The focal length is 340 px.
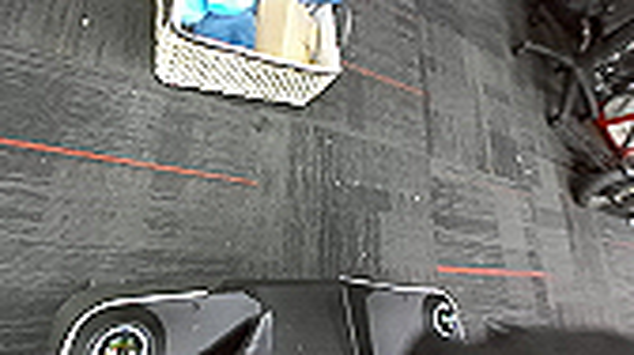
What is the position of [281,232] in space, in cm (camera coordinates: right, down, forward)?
(-7.8, 11.2, 83.8)

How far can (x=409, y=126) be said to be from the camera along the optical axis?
1179 mm

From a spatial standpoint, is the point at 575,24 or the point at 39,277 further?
the point at 575,24

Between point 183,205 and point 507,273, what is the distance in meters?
1.183

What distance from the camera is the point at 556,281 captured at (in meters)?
1.429

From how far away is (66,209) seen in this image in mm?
620

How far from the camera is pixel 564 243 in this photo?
5.060 ft

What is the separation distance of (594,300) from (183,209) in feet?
6.073

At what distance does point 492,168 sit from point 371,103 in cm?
63.7

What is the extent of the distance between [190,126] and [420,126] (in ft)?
2.624

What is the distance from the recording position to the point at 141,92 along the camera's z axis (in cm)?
73.8

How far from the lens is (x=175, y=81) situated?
0.761 meters

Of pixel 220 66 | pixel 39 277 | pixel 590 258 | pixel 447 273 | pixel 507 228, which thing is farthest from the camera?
pixel 590 258

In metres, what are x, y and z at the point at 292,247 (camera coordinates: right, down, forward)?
(-0.050, 0.151, 0.845)

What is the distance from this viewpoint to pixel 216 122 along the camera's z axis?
81.4 cm

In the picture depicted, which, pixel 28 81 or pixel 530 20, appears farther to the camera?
pixel 530 20

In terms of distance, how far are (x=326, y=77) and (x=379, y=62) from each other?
44.8cm

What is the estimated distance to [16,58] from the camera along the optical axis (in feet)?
2.071

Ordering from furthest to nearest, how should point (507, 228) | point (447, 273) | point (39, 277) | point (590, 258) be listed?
point (590, 258)
point (507, 228)
point (447, 273)
point (39, 277)

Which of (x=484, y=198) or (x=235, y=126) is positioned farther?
(x=484, y=198)

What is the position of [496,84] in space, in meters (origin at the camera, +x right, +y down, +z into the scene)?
(0.852, -0.474, 1.562)

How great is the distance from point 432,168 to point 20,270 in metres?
1.122

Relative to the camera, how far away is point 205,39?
0.649 meters
